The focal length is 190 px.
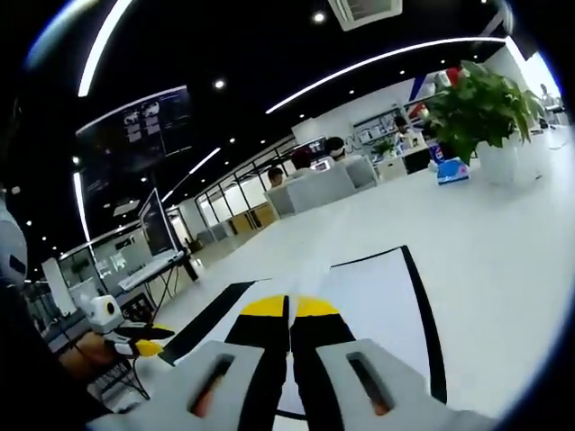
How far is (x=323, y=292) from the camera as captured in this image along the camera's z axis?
0.313 meters

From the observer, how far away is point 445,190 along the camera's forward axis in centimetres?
44.9

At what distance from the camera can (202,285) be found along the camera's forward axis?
631 mm

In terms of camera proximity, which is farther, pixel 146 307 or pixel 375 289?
pixel 146 307

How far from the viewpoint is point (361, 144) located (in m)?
4.337

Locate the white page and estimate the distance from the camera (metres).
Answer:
[378, 297], 0.233 metres

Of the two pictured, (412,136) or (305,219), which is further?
(412,136)

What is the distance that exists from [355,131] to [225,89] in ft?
10.931

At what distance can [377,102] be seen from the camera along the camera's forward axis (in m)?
3.938

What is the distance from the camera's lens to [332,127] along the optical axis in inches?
179.62

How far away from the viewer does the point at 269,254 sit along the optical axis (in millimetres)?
688

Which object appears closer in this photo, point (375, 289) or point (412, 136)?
point (375, 289)

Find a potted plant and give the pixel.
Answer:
(477, 108)

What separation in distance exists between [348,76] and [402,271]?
4.709 metres

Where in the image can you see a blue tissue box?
(452, 169)

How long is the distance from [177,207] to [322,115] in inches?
188.75

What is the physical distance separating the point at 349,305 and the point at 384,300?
5.4 cm

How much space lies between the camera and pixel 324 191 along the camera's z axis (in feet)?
4.301

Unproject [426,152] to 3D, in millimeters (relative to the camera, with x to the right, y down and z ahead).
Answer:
(2319, -1045, 2412)

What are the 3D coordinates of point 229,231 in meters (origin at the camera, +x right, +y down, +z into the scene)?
(-1.595, 0.447, 5.041)
